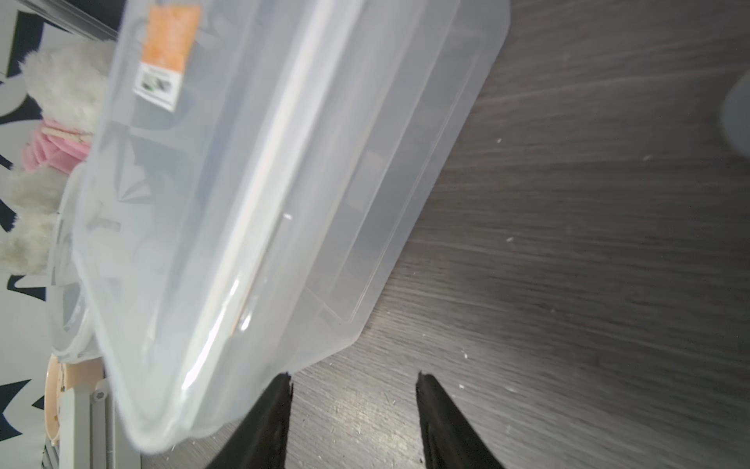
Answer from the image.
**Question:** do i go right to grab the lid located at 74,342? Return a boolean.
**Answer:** False

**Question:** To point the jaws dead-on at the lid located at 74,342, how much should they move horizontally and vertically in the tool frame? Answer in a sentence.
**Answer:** The gripper should go 0.220 m left and 0.068 m down.

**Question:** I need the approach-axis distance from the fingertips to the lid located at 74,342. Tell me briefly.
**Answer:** 0.080 m ahead.

